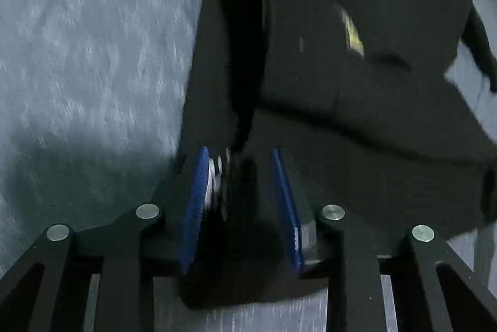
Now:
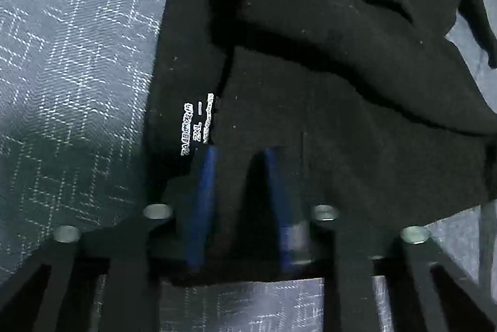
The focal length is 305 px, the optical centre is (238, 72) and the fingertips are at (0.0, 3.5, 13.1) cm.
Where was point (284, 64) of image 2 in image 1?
[294, 126]
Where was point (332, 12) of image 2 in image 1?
[338, 82]
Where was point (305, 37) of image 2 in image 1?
[315, 108]
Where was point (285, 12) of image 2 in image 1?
[296, 86]
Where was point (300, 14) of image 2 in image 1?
[310, 88]
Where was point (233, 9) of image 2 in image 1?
[251, 86]
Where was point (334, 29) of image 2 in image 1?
[339, 97]
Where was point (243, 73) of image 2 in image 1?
[258, 135]
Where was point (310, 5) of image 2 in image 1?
[318, 78]
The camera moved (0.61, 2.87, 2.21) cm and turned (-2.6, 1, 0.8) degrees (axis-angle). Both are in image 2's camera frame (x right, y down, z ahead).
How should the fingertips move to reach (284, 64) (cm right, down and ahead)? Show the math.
Match in image 1: (294, 126)
Lens distortion: small
Corrected for the turn = (294, 126) rotated by (2.6, -1, -0.8) degrees = (289, 111)
Parallax in y = 111 - 64 = 47 px
Pixels from centre = 111 - 72 = 39 px
Depth = (focal length · move down - pixels from centre · move ahead) / parallax = (305 · 2.87 - 39 · 2.21) / 47 = (875.35 - 86.19) / 47 = 789.16 / 47 = 16.8 cm
Right of the camera = (x - centre x) · depth / focal length = (284 - 238) · 16.8 / 305 = 2.5 cm
Down from the camera = (y - centre y) · depth / focal length = (64 - 72) · 16.8 / 305 = -0.4 cm
Offset = (right, down, depth) - fingertips = (2.5, -0.4, 16.8) - (0.0, 3.5, 13.1) = (2.5, -3.9, 3.7) cm
Would the fingertips close on that exact spot? no
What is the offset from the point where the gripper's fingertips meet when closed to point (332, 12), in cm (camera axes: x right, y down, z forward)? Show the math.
Match in image 1: (338, 82)
Lens distortion: small
Corrected for the turn = (338, 82) rotated by (2.6, -1, -0.8) degrees = (332, 67)
Parallax in y = 67 - 12 = 55 px
Pixels from centre = 67 - 72 = -5 px
Depth = (focal length · move down - pixels from centre · move ahead) / parallax = (305 · 2.87 - (-5) · 2.21) / 55 = (875.35 - (-11.05)) / 55 = 886.4 / 55 = 16.1 cm
Right of the camera ≈ 5.2 cm
Down from the camera ≈ -3.3 cm
Offset = (right, down, depth) - fingertips = (5.2, -3.3, 16.1) - (0.0, 3.5, 13.1) = (5.2, -6.8, 3.0) cm
Would the fingertips close on that exact spot? no
